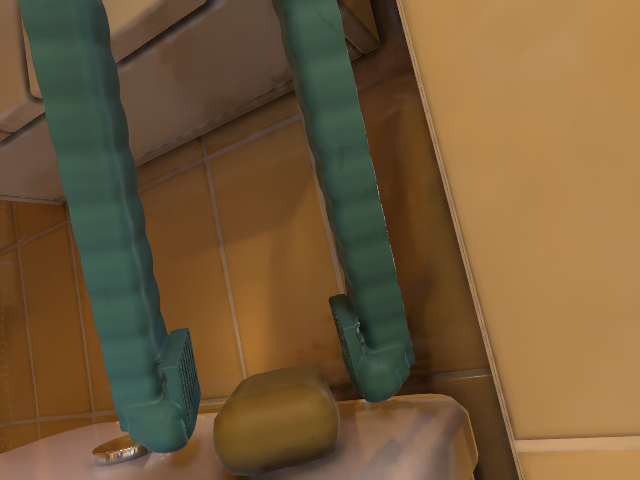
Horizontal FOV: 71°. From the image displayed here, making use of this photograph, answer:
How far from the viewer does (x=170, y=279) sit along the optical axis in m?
0.40

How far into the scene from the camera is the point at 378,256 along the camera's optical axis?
199 millimetres

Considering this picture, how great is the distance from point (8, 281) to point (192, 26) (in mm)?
445

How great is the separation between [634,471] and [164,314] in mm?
354

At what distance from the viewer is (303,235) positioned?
0.33m

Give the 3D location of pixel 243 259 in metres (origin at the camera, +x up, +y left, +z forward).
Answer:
(-0.016, 0.061, 0.357)

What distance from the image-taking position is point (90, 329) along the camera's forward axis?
0.45 meters

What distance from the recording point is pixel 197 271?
381mm

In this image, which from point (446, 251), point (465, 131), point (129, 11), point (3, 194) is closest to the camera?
point (465, 131)

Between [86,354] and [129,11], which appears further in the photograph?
[86,354]

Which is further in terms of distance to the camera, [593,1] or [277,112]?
[277,112]

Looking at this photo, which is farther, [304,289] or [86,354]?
[86,354]

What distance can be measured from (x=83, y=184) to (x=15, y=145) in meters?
0.21

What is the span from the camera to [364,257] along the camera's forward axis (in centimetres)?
19.9

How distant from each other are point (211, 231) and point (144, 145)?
0.09m

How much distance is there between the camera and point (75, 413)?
18.08 inches

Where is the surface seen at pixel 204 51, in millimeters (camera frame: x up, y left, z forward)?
(112, 69, 266)

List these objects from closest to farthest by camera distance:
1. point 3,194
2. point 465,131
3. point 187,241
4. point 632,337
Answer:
point 632,337 → point 465,131 → point 187,241 → point 3,194

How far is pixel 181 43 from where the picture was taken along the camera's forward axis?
10.01 inches

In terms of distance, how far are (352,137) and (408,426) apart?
0.13 meters

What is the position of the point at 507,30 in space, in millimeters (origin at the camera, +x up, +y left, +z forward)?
(72, -65, 154)

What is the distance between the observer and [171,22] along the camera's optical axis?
0.782 ft

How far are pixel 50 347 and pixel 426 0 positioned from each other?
19.76 inches
